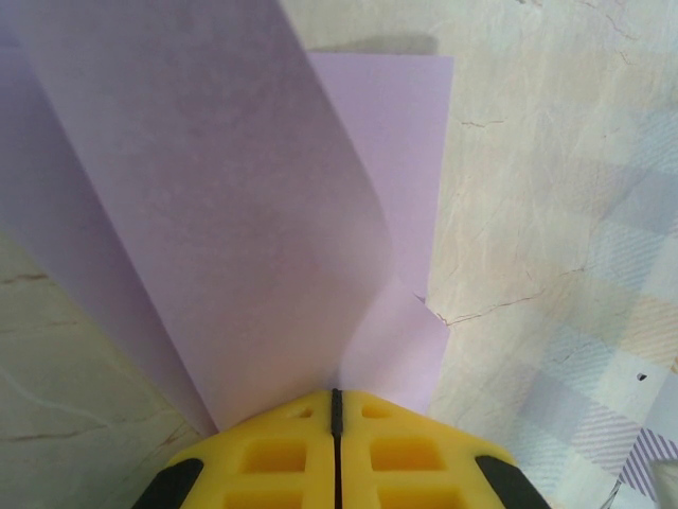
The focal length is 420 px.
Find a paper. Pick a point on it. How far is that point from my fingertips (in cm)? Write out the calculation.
Where the fingertips would meet: pixel (336, 413), depth ≈ 9.3 cm
Paper: pixel (225, 170), depth ≈ 5.9 cm
Forward = object depth − fingertip depth = 5.9 − 9.3 = -3.4 cm
Right of the fingertips ≈ -1.6 cm
Down from the fingertips ≈ -4.7 cm
Straight-line distance = √(forward² + right² + down²) = √((-3.4)² + (-1.6)² + (-4.7)²) = 6.0 cm
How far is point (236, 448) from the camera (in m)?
0.067
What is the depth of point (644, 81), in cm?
15.1
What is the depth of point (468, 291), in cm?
11.8
